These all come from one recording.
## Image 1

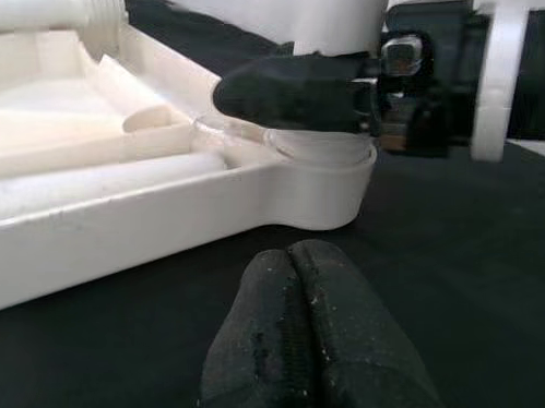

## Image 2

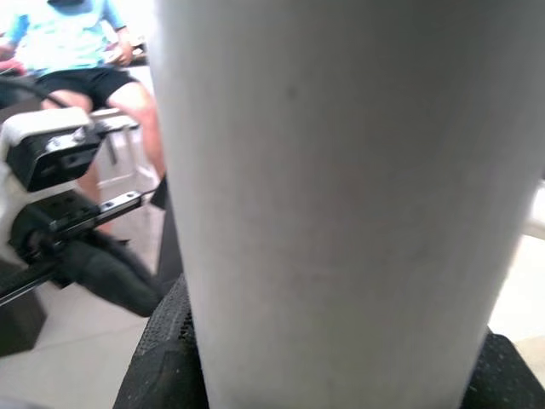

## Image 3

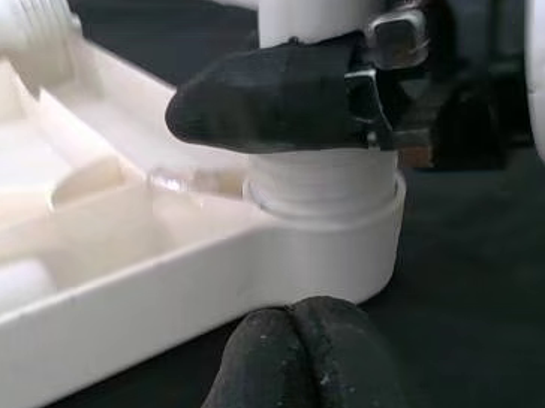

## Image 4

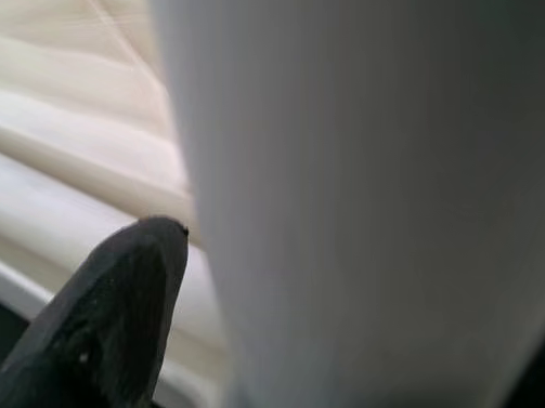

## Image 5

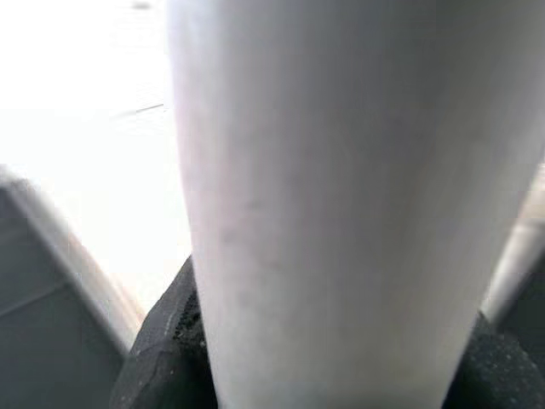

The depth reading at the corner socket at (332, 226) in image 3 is 20 cm.
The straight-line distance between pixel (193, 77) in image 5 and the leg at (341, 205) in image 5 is 3 cm.
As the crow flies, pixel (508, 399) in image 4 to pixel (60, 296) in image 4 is 7 cm.
